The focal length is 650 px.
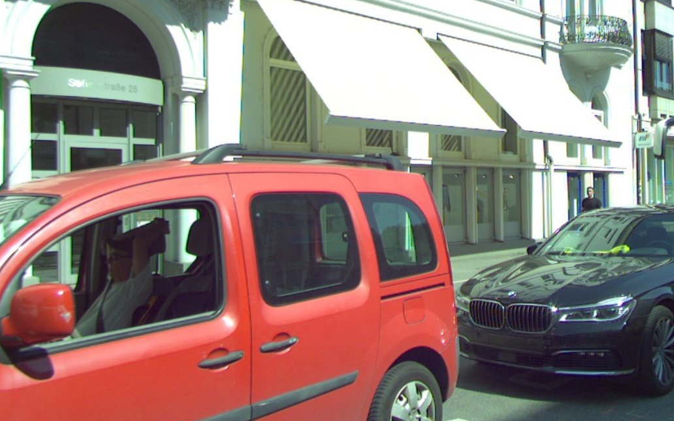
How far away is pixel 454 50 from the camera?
1440 cm

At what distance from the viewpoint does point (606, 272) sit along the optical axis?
207 inches

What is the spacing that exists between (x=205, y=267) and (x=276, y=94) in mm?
8768

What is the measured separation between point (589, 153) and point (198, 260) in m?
17.0

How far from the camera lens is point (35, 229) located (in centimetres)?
254

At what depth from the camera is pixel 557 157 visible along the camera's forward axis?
59.4 feet

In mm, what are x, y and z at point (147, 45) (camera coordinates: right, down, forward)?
(-3215, -2706, 11135)

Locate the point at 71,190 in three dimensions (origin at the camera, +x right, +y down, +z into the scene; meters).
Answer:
(-1.09, -0.08, 2.73)

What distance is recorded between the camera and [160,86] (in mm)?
10991

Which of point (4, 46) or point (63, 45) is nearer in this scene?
point (4, 46)

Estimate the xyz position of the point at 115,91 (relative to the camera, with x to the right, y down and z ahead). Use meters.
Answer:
(-3.47, -1.80, 10.32)

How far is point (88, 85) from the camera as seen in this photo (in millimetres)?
10090

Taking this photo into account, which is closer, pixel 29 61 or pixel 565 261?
pixel 565 261

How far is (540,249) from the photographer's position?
675cm

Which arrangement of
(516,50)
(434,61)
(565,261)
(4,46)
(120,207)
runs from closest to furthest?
(120,207) < (565,261) < (4,46) < (434,61) < (516,50)

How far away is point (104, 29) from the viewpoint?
34.8ft

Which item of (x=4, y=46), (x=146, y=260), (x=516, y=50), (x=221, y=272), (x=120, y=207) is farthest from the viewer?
(x=516, y=50)

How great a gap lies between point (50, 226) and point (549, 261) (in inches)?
174

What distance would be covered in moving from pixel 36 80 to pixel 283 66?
4379mm

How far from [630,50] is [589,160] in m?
3.30

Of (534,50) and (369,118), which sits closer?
(369,118)

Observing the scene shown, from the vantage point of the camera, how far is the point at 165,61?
11083mm

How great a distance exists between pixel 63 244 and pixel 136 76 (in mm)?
8649
